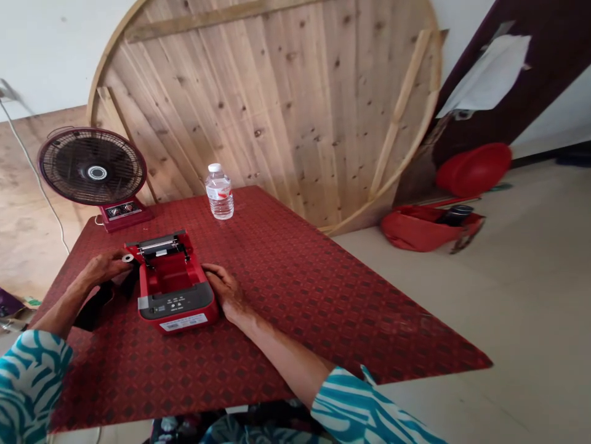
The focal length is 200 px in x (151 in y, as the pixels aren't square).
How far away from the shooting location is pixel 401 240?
1676 millimetres

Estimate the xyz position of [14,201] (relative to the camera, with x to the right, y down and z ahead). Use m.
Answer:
(-1.100, -0.121, 0.392)

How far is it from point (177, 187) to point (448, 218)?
161.3 centimetres

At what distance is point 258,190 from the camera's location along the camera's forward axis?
2.591 feet

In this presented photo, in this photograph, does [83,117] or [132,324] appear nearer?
[132,324]

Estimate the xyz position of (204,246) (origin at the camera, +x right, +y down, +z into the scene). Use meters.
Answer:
(-0.214, 0.087, 0.493)

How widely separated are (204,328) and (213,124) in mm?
876

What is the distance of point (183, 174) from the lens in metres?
0.764

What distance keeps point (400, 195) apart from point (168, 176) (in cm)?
188.2

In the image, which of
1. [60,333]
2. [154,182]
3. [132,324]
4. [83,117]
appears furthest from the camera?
[154,182]

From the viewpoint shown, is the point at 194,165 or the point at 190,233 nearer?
the point at 190,233

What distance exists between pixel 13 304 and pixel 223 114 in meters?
1.795

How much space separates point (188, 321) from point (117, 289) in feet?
0.685

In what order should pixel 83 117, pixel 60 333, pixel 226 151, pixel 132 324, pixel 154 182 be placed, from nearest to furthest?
1. pixel 60 333
2. pixel 132 324
3. pixel 83 117
4. pixel 154 182
5. pixel 226 151

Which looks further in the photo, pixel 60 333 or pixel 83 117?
pixel 83 117

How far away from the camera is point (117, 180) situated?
0.451m

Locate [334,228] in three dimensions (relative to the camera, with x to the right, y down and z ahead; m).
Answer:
(0.212, 0.055, 1.591)

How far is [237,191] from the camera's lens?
0.780 metres

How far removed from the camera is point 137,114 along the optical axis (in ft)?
1.775

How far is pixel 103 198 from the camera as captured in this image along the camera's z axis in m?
0.446

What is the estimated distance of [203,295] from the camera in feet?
0.943

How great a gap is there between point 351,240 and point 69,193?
179.3 cm

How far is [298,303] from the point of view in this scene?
42.0cm
